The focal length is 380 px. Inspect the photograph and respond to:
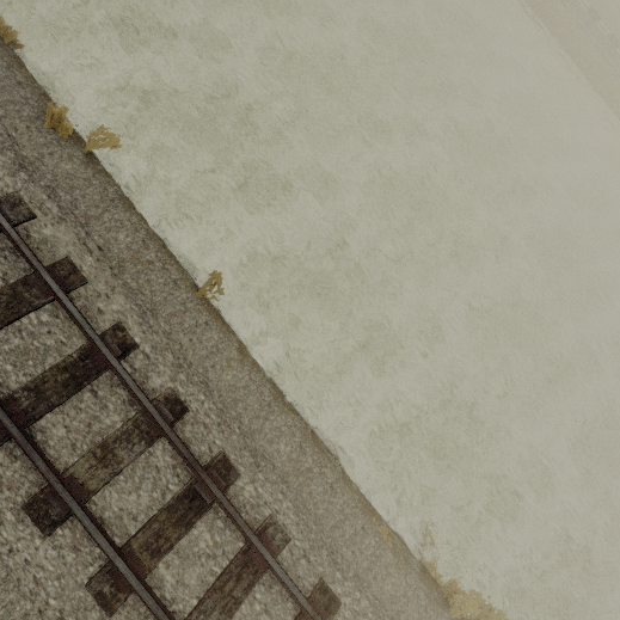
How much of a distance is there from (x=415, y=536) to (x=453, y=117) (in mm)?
14662

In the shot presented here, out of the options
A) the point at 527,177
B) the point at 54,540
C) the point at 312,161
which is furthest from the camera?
the point at 527,177

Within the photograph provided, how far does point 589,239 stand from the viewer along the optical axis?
57.0 ft

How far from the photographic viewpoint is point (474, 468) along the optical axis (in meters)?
10.8

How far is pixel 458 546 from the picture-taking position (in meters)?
9.89

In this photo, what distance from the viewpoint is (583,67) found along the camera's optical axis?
881 inches

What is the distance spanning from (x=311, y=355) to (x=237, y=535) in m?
4.18

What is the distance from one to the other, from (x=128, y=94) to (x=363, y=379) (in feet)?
30.6

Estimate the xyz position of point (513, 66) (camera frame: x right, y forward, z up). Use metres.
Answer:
(10.12, 19.14, 12.26)

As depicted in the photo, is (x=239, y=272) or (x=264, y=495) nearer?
(x=264, y=495)

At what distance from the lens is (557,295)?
14955 millimetres

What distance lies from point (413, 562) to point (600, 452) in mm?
8638

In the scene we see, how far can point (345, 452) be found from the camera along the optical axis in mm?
9166

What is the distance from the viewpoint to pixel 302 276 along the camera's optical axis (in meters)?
10.0

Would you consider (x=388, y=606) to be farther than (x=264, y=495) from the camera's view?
Yes

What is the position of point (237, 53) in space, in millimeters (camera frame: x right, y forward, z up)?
(-2234, 11023, 7835)

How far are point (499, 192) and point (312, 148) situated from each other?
27.3ft

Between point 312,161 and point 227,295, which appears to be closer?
point 227,295

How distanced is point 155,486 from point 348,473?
4.19 m

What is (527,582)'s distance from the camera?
1051 centimetres

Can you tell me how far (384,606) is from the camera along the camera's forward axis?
7.58m

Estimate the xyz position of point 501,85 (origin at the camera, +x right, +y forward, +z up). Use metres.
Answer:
(8.92, 17.96, 10.59)

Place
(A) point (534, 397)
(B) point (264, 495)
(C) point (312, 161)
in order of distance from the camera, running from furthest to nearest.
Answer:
(A) point (534, 397)
(C) point (312, 161)
(B) point (264, 495)
